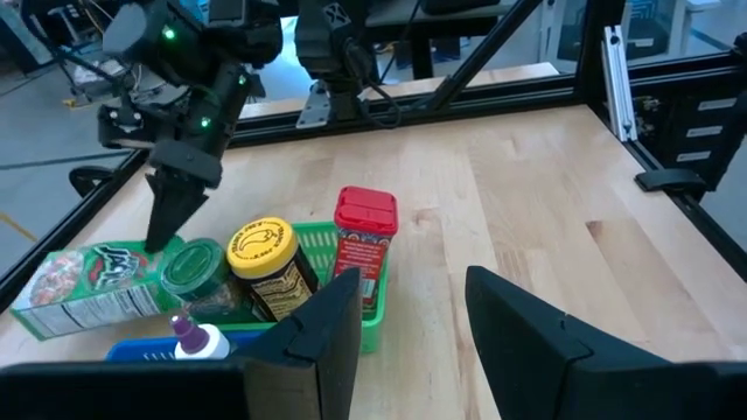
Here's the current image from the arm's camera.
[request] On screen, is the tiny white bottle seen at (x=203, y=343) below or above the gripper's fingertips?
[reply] below
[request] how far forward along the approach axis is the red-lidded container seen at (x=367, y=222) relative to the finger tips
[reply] 6.1 inches
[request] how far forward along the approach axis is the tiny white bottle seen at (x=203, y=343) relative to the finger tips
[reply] 3.2 inches
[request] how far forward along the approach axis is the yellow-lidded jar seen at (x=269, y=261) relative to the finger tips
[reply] 4.9 inches
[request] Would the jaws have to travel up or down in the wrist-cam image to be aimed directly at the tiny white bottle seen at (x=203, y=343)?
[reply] down
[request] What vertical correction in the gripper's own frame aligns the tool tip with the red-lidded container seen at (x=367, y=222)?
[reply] down 1.6 inches
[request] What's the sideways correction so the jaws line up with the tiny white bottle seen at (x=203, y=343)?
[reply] left 4.3 inches
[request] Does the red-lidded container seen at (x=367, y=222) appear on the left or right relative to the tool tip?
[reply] left
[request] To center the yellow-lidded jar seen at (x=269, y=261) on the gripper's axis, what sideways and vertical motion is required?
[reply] left 3.2 inches, down 2.3 inches
